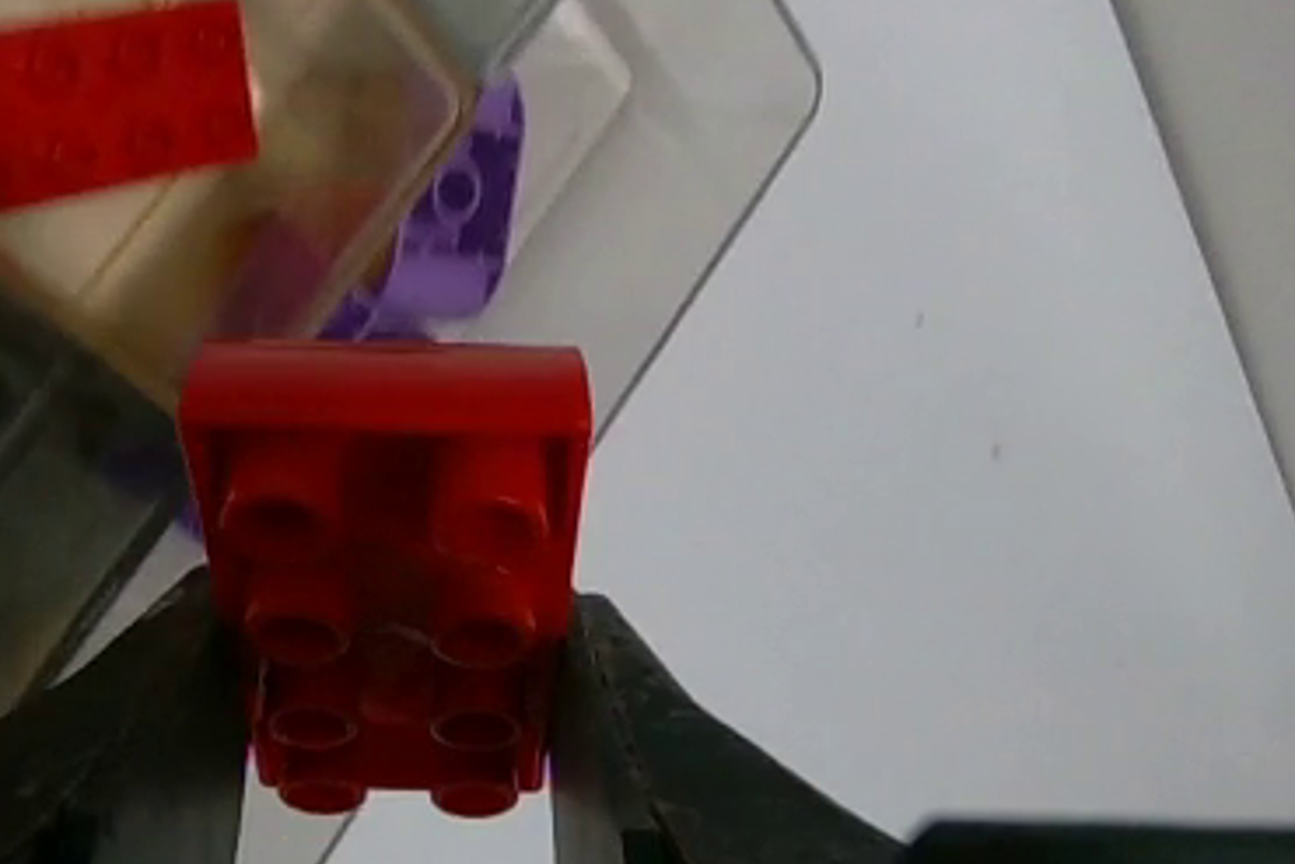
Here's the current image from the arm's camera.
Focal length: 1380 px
The red lego seen at column 390, row 487 measures 31 mm across.
The red lego seen at column 390, row 487 appears at a camera distance of 115 mm.
